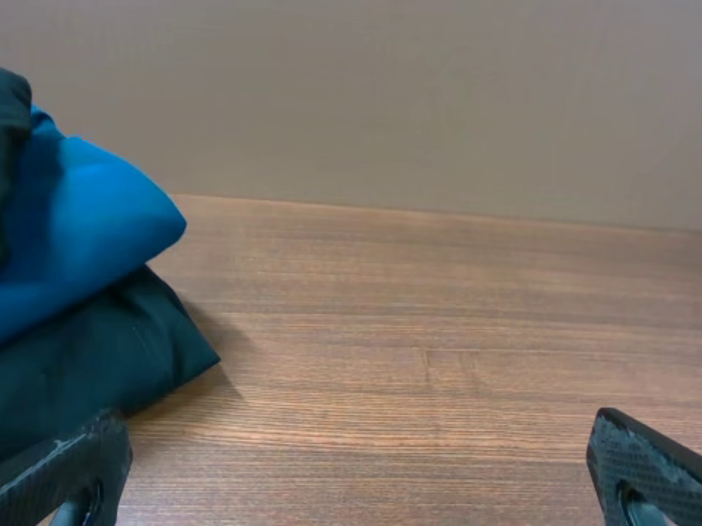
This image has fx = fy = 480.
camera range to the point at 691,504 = 6.5 centimeters
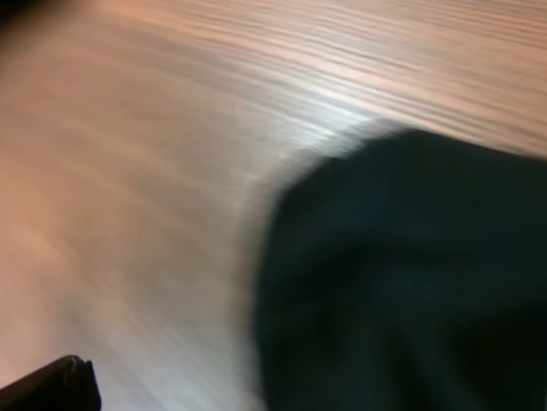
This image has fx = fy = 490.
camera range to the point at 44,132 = 32.1 centimeters
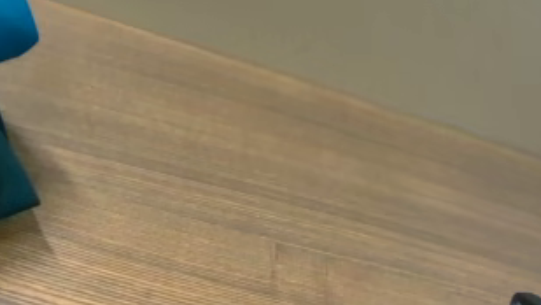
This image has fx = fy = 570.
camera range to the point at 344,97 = 63.3 centimeters
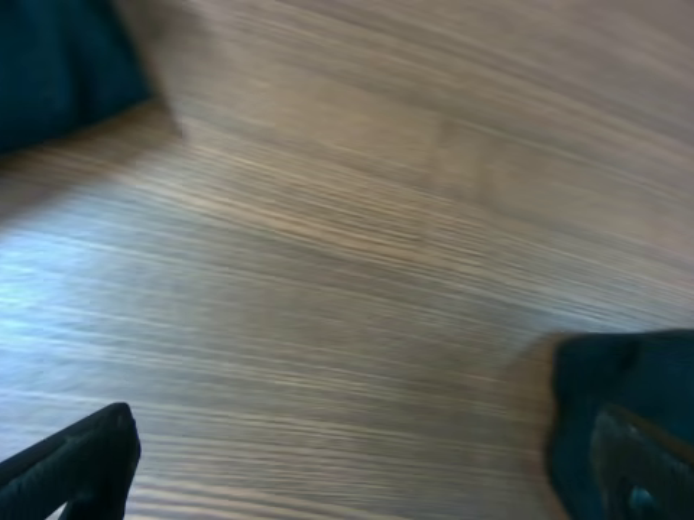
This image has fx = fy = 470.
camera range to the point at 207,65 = 25.2 centimeters
